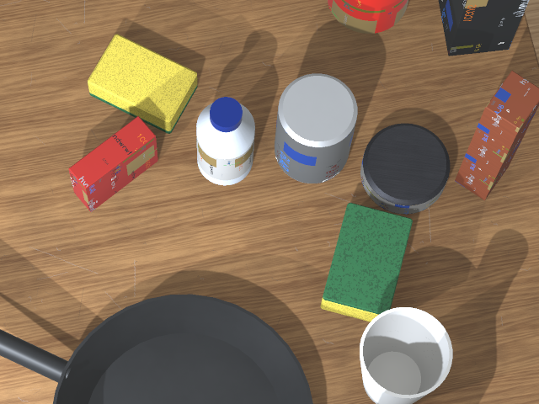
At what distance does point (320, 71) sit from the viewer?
167.2 centimetres

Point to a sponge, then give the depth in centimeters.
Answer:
(366, 263), 156.7 centimeters

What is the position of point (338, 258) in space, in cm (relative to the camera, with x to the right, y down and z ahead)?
(6.5, 5.4, 156.8)

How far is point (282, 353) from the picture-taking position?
153.9cm

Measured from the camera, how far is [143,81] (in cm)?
162.6

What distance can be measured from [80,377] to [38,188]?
7.97 inches

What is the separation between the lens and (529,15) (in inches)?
96.31

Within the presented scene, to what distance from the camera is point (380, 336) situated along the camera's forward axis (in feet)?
5.007

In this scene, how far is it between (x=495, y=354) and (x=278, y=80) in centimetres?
34.9

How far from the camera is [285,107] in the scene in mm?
1540

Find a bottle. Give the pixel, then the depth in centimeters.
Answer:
(225, 141), 153.7 centimeters

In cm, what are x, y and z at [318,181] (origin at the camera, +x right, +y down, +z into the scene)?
(4.8, -2.0, 162.4)

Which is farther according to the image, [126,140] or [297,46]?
[297,46]

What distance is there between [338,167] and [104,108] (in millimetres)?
242

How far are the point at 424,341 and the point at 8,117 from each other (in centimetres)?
47.0

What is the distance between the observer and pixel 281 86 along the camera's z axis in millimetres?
1666

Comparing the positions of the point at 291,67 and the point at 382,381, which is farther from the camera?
the point at 291,67

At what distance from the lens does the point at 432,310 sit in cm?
159.6
